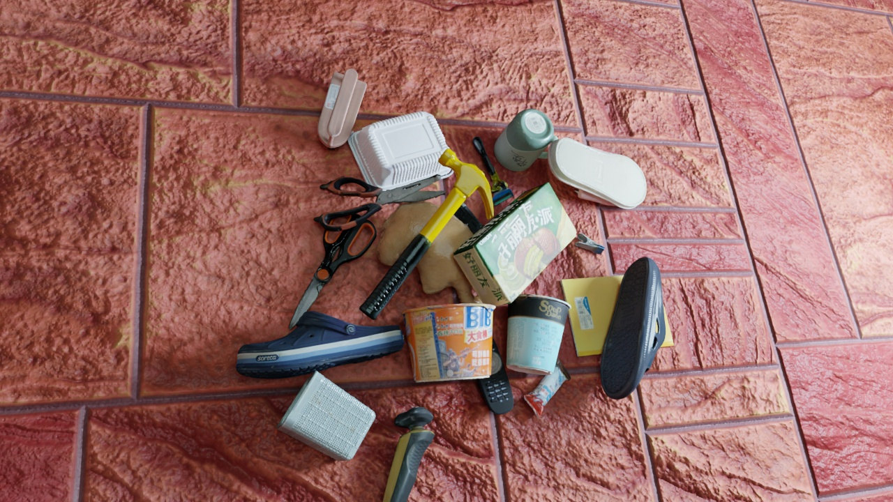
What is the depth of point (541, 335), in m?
1.019
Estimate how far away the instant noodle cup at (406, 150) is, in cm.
114.6
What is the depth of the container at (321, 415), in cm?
93.6
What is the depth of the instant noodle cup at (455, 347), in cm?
100.5
